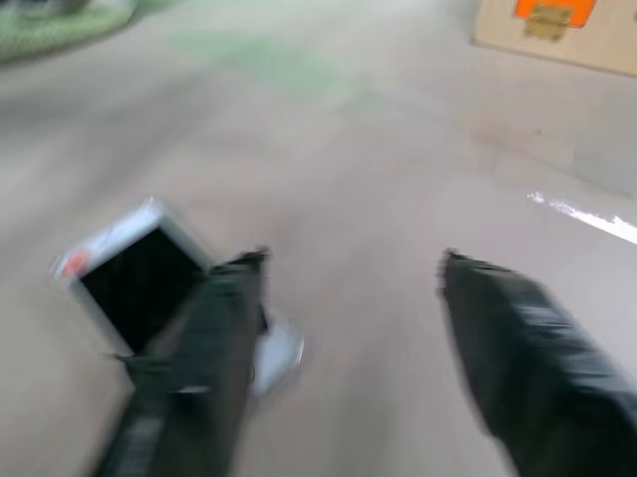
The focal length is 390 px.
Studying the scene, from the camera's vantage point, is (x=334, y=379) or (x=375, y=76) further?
(x=375, y=76)

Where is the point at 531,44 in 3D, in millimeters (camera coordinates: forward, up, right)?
(261, 131, 147)

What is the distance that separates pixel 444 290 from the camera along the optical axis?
0.329 ft

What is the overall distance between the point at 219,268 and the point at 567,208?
0.561 ft

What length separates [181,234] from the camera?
0.621ft

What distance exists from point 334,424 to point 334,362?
0.066ft

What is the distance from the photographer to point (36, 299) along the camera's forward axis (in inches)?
6.88

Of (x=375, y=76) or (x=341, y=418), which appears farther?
(x=375, y=76)

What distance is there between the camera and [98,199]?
0.684 feet

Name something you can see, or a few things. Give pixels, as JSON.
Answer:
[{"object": "phone", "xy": [134, 280]}]

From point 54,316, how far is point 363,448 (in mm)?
142

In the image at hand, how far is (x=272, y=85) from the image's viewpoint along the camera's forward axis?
268mm

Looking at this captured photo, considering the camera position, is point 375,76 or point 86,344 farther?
point 375,76

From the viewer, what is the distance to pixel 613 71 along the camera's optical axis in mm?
248

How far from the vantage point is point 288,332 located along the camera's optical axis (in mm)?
144

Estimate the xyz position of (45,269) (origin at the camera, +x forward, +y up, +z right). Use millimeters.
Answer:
(184, -15, -127)

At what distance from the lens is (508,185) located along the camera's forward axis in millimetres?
195

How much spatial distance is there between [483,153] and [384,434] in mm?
159
